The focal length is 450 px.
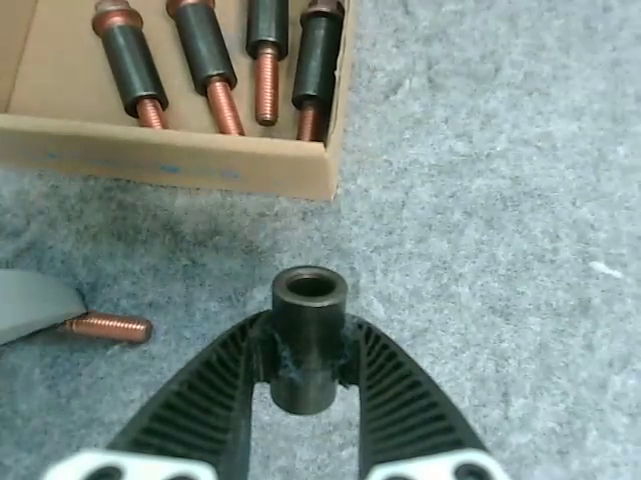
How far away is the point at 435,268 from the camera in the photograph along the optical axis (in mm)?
181

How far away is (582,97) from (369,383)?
162 millimetres

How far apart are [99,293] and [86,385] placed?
36 mm

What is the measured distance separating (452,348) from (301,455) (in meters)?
0.070

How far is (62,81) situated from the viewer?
20.1 cm

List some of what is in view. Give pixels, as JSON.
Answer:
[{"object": "sleeve", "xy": [309, 299]}]

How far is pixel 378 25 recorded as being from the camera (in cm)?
20.1

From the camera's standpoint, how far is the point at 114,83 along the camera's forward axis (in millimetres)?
200

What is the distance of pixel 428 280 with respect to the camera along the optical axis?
18.1cm

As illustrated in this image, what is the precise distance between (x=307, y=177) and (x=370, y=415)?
92 millimetres

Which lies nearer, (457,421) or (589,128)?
(457,421)

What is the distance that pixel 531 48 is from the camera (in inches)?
7.71

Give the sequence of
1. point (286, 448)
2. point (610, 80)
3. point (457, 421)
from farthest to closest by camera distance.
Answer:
point (610, 80) > point (286, 448) > point (457, 421)

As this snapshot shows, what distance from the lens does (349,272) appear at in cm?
18.3

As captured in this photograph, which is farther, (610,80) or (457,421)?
(610,80)

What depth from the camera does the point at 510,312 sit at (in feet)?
0.582

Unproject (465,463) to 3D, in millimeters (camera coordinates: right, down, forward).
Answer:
(22, 36, 74)

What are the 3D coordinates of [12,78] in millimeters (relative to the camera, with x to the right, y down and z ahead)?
(-144, -73, 202)
